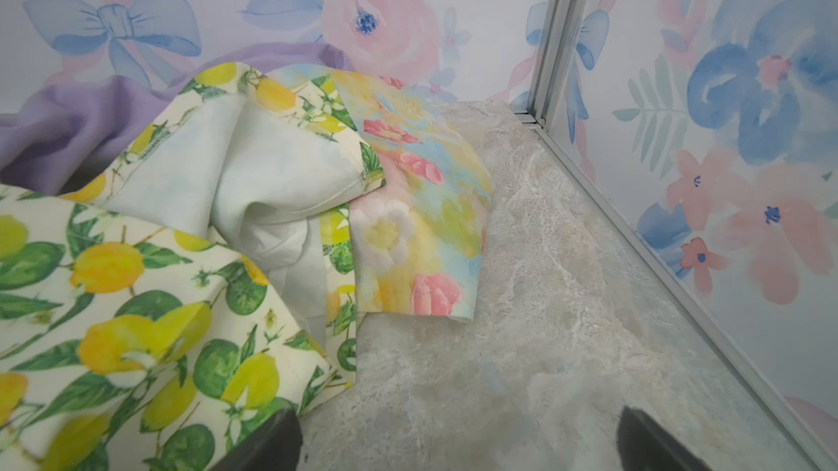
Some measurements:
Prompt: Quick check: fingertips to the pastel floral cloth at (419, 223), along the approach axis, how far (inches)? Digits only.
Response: 5.1

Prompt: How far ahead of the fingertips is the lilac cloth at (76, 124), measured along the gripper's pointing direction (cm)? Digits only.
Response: 16.6

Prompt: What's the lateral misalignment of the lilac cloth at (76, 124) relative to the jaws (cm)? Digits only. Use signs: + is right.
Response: -24.4

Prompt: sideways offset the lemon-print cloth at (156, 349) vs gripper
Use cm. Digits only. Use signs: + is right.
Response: -11.0

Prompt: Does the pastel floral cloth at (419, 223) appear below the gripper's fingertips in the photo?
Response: no

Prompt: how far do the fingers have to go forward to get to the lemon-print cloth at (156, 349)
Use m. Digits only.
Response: 0.033

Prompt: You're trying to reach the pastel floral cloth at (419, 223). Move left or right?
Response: left

